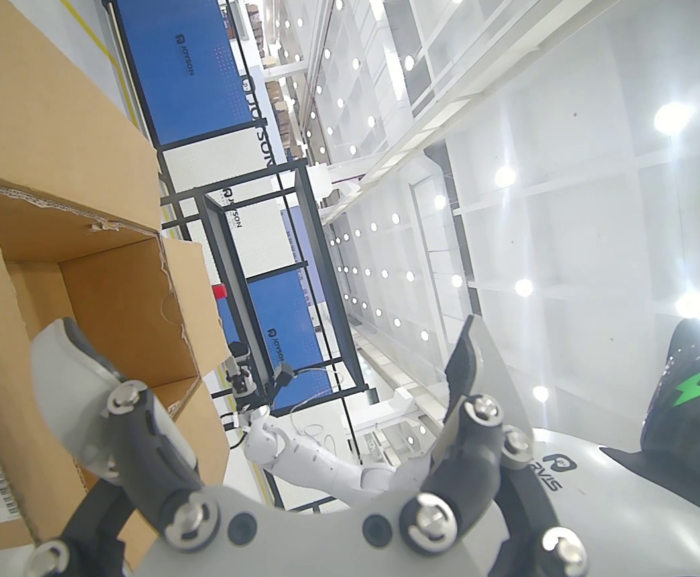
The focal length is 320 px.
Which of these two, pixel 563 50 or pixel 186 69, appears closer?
pixel 186 69

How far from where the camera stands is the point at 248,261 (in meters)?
3.035

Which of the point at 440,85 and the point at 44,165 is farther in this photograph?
the point at 440,85

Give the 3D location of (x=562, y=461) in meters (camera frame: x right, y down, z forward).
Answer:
(0.258, 0.209, 0.389)

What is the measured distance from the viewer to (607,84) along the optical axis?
3.202 m

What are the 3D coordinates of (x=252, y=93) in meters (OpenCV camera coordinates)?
(-0.911, -1.844, 2.953)

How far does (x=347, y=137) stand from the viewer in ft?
20.485

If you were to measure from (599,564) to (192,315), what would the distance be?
0.573 meters

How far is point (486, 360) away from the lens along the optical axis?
0.104 m

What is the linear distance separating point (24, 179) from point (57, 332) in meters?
0.192

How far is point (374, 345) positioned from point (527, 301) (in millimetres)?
3585

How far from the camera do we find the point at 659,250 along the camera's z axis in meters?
3.180

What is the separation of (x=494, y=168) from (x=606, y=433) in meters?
3.644

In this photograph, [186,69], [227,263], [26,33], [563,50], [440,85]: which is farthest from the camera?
[440,85]

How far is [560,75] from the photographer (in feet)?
11.611

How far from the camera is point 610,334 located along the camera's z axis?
12.277 feet

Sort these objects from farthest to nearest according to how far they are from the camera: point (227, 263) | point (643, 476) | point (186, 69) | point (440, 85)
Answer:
point (440, 85) → point (186, 69) → point (227, 263) → point (643, 476)

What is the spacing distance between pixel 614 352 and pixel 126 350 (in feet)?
15.564

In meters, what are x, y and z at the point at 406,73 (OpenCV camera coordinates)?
(0.820, -3.120, 4.770)

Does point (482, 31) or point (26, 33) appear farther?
point (482, 31)

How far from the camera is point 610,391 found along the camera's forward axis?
12.695 ft

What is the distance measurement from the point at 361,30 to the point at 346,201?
276.5cm

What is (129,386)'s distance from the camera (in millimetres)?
78
